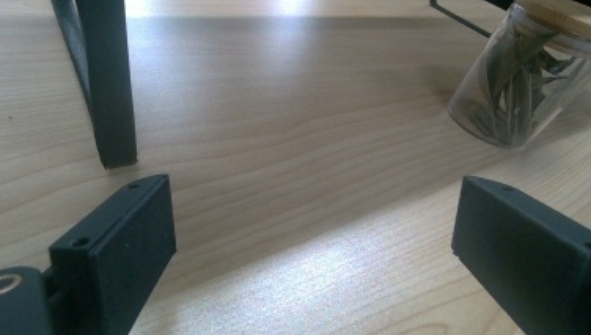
Seen from the camera, the point at (398, 302) lies at a depth of 0.136 m.
The point at (165, 191) sits 0.091 m from the camera.
The Euclidean distance from the point at (184, 18) to the point at (398, 302) measures 0.258 m.
In this image, the depth of the point at (332, 112) is roughly 0.225 m.
The point at (332, 112) lies at a distance from the point at (341, 104) of about 0.014 m.
The camera is separated from the point at (341, 104) by 0.234 m.
Seen from the camera, the point at (90, 329) lies at a depth of 0.062 m.
